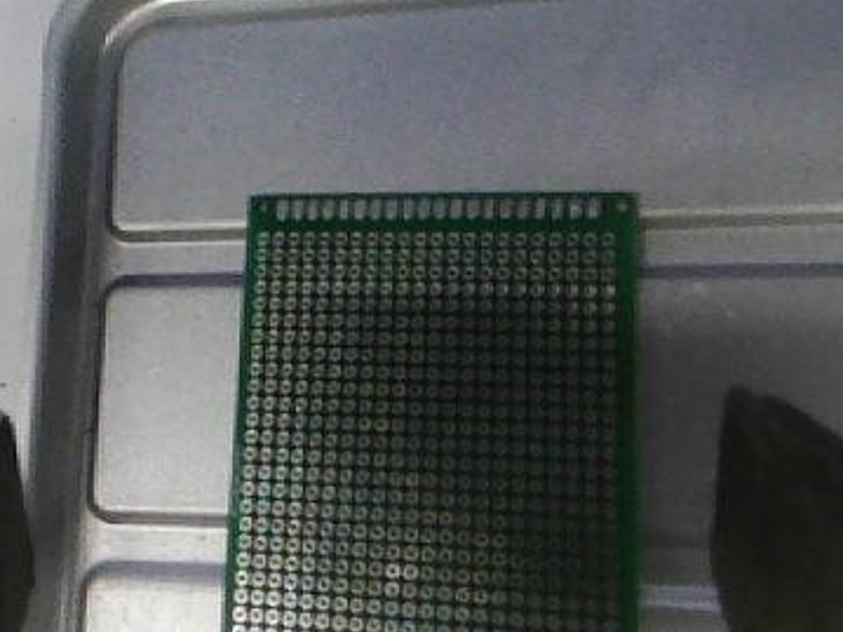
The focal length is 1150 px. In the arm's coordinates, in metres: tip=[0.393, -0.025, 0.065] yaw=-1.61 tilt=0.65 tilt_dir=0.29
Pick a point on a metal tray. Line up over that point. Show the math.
Metal tray: pixel (76, 353)
Where the gripper would land: (470, 492)
Error right in the image ≈ -0.064 m
Error up in the image ≈ 0.024 m
Image right, in the arm's axes = (cos(yaw), sin(yaw)) = (cos(-1.61), sin(-1.61)) = (-0.039, -0.999)
Image up, in the arm's axes = (-sin(yaw), cos(yaw)) = (0.999, -0.039)
Move = error right × image right + error up × image up = -0.064 × (-0.039, -0.999) + 0.024 × (0.999, -0.039) = (0.026, 0.063) m
Target = tip + move = (0.393, -0.025) + (0.026, 0.063) = (0.419, 0.038) m
Length of the move = √(0.026² + 0.063²) = 0.068 m
Lined up before moving (within 0.02 m)? 0.068 ≥ 0.02, so no
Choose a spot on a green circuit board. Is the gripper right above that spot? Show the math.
Green circuit board: pixel (430, 468)
Where the gripper would land: (470, 492)
Error right in the image ≈ -0.005 m
Error up in the image ≈ 0.004 m
Image right, in the arm's axes = (cos(yaw), sin(yaw)) = (cos(-1.61), sin(-1.61)) = (-0.039, -0.999)
Image up, in the arm's axes = (-sin(yaw), cos(yaw)) = (0.999, -0.039)
Move = error right × image right + error up × image up = -0.005 × (-0.039, -0.999) + 0.004 × (0.999, -0.039) = (0.004, 0.005) m
Target = tip + move = (0.393, -0.025) + (0.004, 0.005) = (0.397, -0.020) m
Length of the move = √(0.004² + 0.005²) = 0.006 m
Lined up (within 0.02 m)? 0.006 < 0.02, so yes
